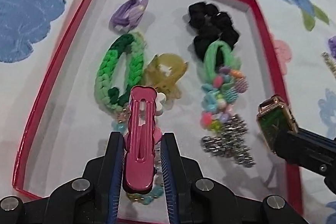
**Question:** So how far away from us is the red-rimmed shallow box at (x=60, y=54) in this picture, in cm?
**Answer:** 17.9 cm

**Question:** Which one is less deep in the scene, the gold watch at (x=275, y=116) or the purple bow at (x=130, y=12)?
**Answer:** The gold watch

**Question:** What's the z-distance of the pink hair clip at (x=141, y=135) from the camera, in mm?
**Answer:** 120 mm

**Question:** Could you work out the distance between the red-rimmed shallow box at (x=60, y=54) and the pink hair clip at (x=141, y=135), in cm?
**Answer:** 9.9 cm

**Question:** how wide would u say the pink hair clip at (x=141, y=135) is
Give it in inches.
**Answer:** 0.6 in

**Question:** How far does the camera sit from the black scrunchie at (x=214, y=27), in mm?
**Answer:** 240 mm

